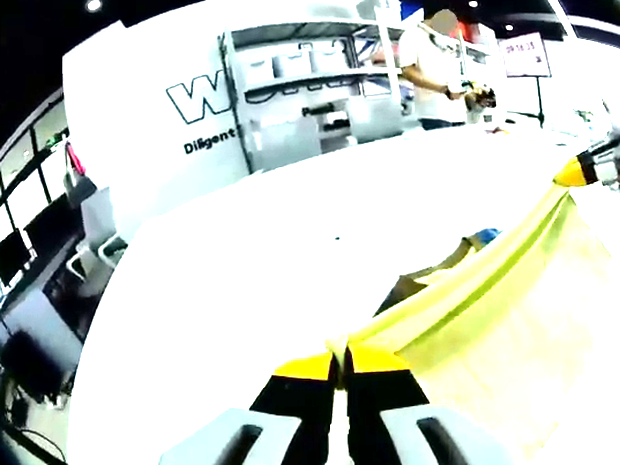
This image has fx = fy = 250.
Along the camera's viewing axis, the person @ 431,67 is 106 centimetres out.
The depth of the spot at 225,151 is 230 centimetres.
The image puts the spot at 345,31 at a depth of 205 centimetres.
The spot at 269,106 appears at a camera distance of 232 centimetres.
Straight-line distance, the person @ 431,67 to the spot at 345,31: 166 centimetres.
